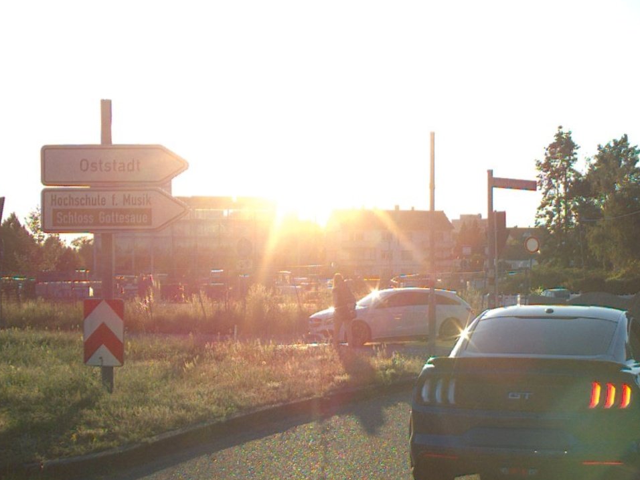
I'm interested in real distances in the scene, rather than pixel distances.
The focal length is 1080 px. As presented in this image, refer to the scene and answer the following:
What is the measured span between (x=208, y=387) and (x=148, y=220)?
8.43 ft

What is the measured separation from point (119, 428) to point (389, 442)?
2704 millimetres

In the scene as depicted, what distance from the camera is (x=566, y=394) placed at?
6.81 meters

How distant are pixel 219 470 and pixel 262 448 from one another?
4.26ft

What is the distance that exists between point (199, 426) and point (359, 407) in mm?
3588

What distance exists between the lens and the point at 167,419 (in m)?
11.2

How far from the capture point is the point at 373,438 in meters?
11.4

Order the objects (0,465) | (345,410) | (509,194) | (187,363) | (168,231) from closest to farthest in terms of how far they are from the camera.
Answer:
(0,465) → (168,231) → (345,410) → (187,363) → (509,194)

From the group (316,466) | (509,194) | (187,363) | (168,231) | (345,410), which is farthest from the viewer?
(509,194)

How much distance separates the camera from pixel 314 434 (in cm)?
1175

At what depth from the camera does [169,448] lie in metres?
10.1

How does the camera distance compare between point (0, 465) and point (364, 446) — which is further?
point (364, 446)

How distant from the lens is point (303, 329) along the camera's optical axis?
33763 mm

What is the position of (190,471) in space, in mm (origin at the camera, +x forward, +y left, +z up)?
(9501, 1110, -1914)

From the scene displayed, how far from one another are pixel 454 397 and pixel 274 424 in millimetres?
5285

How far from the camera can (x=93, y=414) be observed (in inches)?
468

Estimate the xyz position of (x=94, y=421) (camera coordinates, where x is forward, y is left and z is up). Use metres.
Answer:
(11.11, 2.23, -1.73)

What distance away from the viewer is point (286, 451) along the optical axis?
421 inches

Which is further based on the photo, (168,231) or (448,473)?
(168,231)

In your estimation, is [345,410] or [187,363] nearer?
[345,410]

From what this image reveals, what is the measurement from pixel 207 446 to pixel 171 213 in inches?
127

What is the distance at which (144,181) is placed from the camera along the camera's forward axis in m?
13.1

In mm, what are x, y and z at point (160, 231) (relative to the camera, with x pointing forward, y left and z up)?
(13031, 1853, 82)
